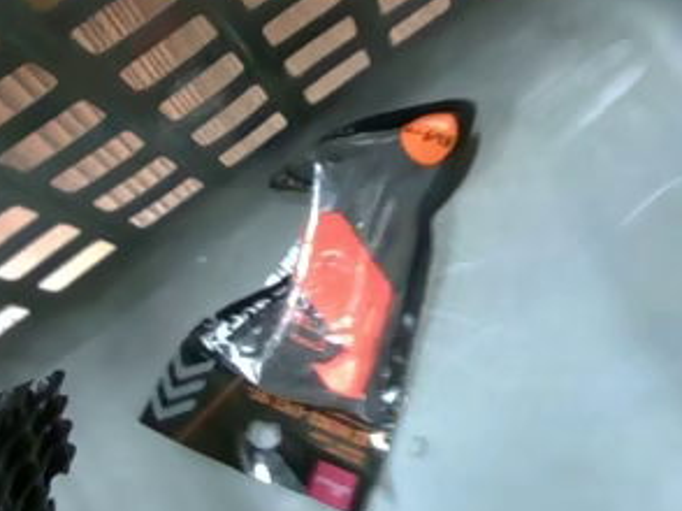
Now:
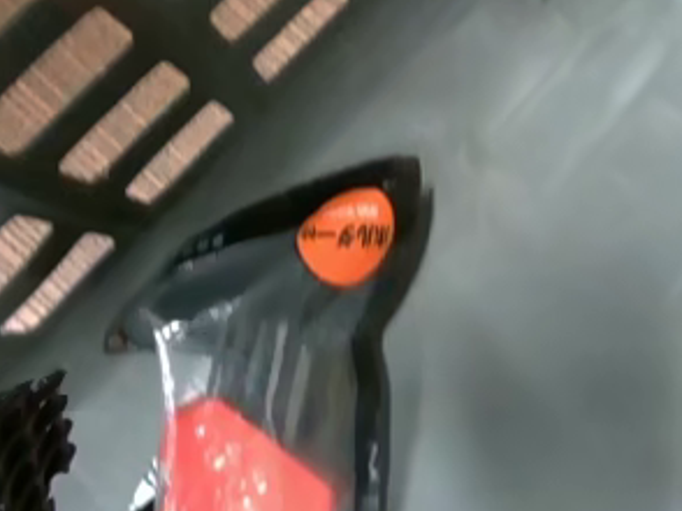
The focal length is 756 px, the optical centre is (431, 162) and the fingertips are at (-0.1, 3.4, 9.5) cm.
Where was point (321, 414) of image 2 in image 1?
[394, 239]
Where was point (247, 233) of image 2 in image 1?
[368, 128]
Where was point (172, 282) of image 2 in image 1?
[320, 147]
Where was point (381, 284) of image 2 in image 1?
[442, 171]
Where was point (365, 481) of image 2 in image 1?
[410, 295]
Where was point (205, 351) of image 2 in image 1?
[336, 186]
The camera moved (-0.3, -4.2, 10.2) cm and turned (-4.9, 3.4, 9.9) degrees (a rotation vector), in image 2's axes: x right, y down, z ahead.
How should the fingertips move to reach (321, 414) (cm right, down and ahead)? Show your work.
Match in image 1: (394, 239)
Lens distortion: small
Without the rotation = (394, 239) rotated by (4.9, -3.4, -9.9) degrees = (358, 184)
Shift in y = 184 − 414 = -230 px
Pixels from centre = 184 − 162 = 22 px
Depth = (focal length × move down − pixels from centre × move ahead) ÷ shift = (756 × (-4.2) − 22 × 10.2) ÷ (-230) = (-3175.2 − 224.4) ÷ (-230) = -3399.6 ÷ (-230) = 14.8 cm
Right of the camera = (x − centre x) × depth ÷ focal length = (321 − 431) × 14.8 ÷ 756 = -2.2 cm
Down from the camera = (y − centre y) × depth ÷ focal length = (414 − 162) × 14.8 ÷ 756 = 4.9 cm
From the fingertips = (right, down, depth) − fingertips = (-2.2, 4.9, 14.8) − (-0.1, 3.4, 9.5) = (-2.1, 1.5, 5.3) cm
If I closed now, would that point be between the fingertips? no
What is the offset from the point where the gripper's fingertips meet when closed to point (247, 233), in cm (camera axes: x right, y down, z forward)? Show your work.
Match in image 1: (368, 128)
Lens distortion: small
Without the rotation = (368, 128) rotated by (4.9, -3.4, -9.9) degrees = (312, 78)
Shift in y = 78 − 233 = -155 px
Pixels from centre = 78 − 162 = -84 px
Depth = (focal length × move down − pixels from centre × move ahead) ÷ shift = (756 × (-4.2) − (-84) × 10.2) ÷ (-155) = (-3175.2 − (-856.8)) ÷ (-155) = -2318.4 ÷ (-155) = 15.0 cm
Right of the camera = (x − centre x) × depth ÷ focal length = (247 − 431) × 15.0 ÷ 756 = -3.7 cm
Down from the camera = (y − centre y) × depth ÷ focal length = (233 − 162) × 15.0 ÷ 756 = 1.4 cm
From the fingertips = (right, down, depth) − fingertips = (-3.7, 1.4, 15.0) − (-0.1, 3.4, 9.5) = (-3.6, -2.0, 5.5) cm
If I closed now, would that point be between the fingertips? no
